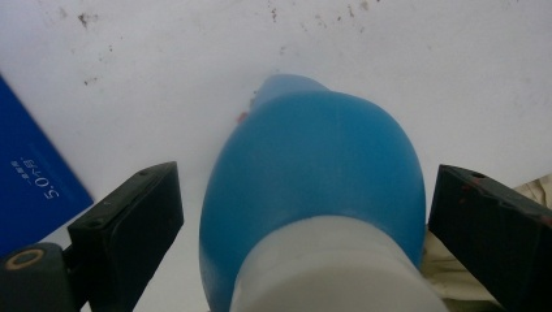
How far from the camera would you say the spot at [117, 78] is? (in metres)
Depth: 0.234m.
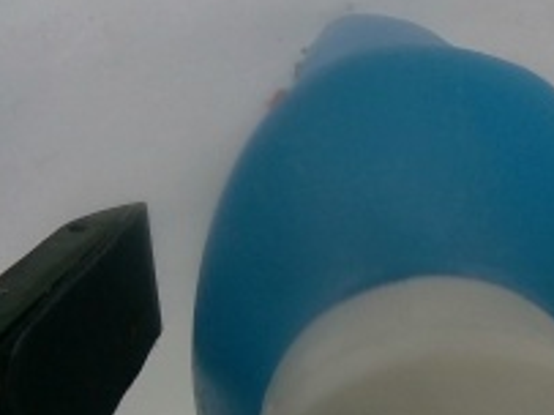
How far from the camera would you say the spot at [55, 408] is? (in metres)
Depth: 0.075m.
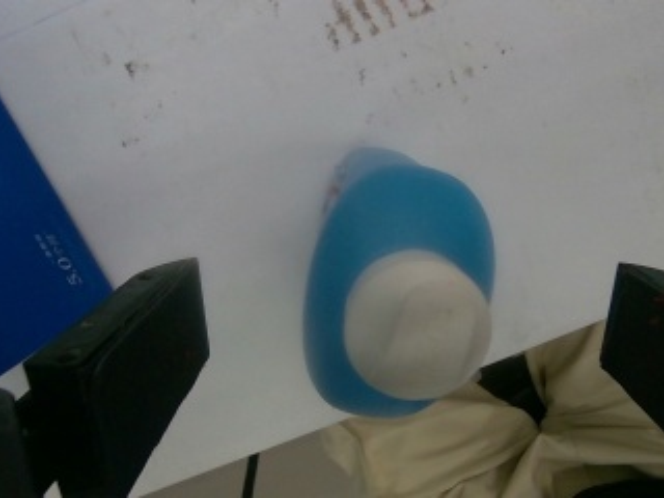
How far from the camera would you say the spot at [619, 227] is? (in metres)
Depth: 0.317m.
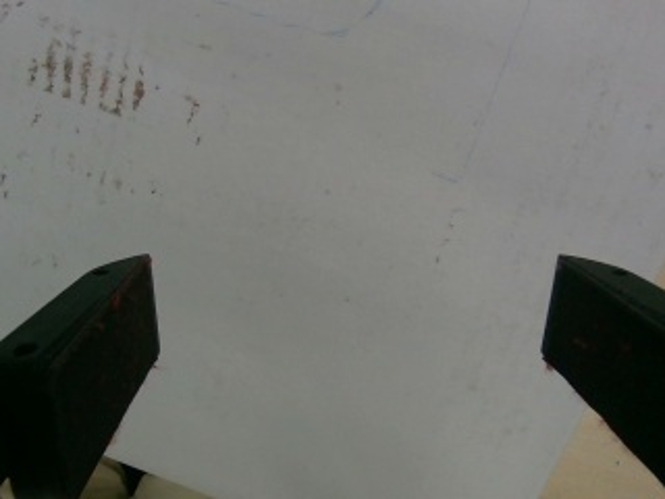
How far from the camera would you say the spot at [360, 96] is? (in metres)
Depth: 0.277m.
